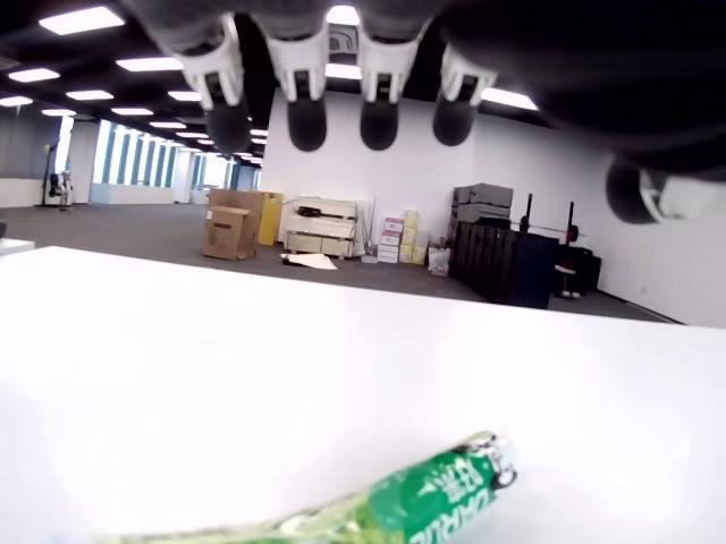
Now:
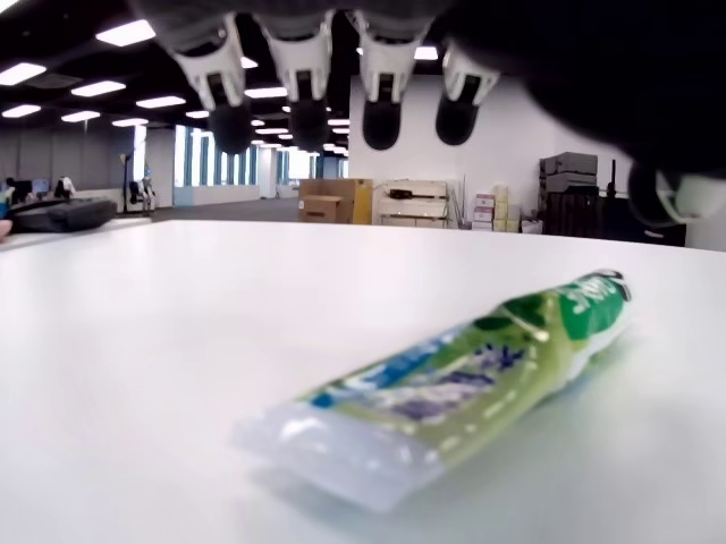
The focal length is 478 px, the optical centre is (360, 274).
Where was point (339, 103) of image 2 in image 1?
[259, 114]
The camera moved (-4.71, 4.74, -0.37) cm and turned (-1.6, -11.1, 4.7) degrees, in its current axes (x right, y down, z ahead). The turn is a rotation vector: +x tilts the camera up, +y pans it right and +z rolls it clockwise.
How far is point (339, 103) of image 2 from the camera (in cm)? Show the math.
Same point in image 1: (259, 114)
Lens distortion: too large to triangulate
Depth ~ 497.8 cm
